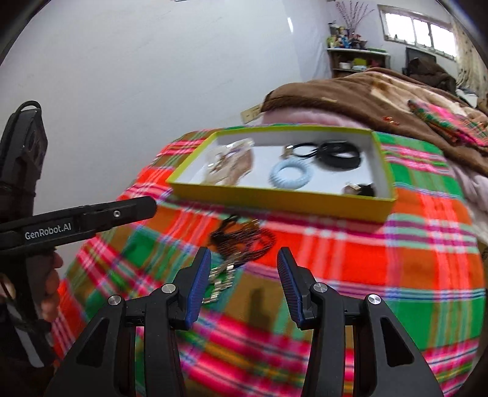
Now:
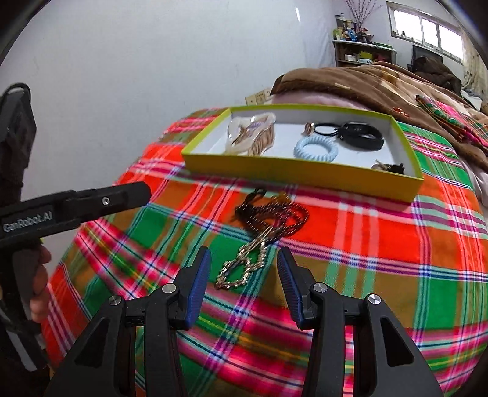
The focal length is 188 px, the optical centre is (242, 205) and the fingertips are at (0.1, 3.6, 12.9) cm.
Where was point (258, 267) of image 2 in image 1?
[228, 287]
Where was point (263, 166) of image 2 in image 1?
[237, 194]
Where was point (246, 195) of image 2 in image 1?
[221, 221]
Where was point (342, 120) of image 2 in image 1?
[321, 139]
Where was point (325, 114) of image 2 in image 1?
[305, 133]
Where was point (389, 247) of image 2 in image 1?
[354, 270]
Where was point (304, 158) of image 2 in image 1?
[277, 183]
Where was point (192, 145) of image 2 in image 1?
[179, 171]
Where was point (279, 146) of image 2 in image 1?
[257, 171]
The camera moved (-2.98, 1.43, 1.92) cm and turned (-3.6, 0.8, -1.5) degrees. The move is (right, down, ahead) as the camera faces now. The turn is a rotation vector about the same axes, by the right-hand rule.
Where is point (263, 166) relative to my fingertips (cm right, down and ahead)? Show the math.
Match in image 1: (237, 194)
Lens distortion: small
Without the rotation = (237, 194) rotated by (3.6, -0.8, 1.5) degrees = (235, 182)
Disparity in x = 235 − 263 = -28 px
Pixels from centre = 235 − 242 = -7 px
Depth = (focal length × move right − pixels from centre × move ahead) / disparity = (188 × (-2.98) − (-7) × 1.92) / (-28) = (-560.24 − (-13.44)) / (-28) = -546.8 / (-28) = 19.5 cm
Right of the camera = (x − centre x) × depth / focal length = (263 − 242) × 19.5 / 188 = 2.2 cm
Down from the camera = (y − centre y) × depth / focal length = (166 − 205) × 19.5 / 188 = -4.0 cm
Offset = (right, down, depth) − fingertips = (2.2, -4.0, 19.5) − (0.1, 3.6, 12.9) = (2.1, -7.6, 6.6) cm
If I closed now, would that point be between the fingertips? no
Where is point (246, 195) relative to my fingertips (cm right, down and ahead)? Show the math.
Match in image 1: (221, 221)
Lens distortion: small
Without the rotation = (221, 221) rotated by (3.6, -0.8, 1.5) degrees = (218, 209)
Disparity in x = 218 − 246 = -28 px
Pixels from centre = 218 − 242 = -24 px
Depth = (focal length × move right − pixels from centre × move ahead) / disparity = (188 × (-2.98) − (-24) × 1.92) / (-28) = (-560.24 − (-46.08)) / (-28) = -514.16 / (-28) = 18.4 cm
Right of the camera = (x − centre x) × depth / focal length = (246 − 242) × 18.4 / 188 = 0.4 cm
Down from the camera = (y − centre y) × depth / focal length = (195 − 205) × 18.4 / 188 = -1.0 cm
Offset = (right, down, depth) − fingertips = (0.4, -1.0, 18.4) − (0.1, 3.6, 12.9) = (0.3, -4.6, 5.5) cm
If I closed now, would that point be between the fingertips? no
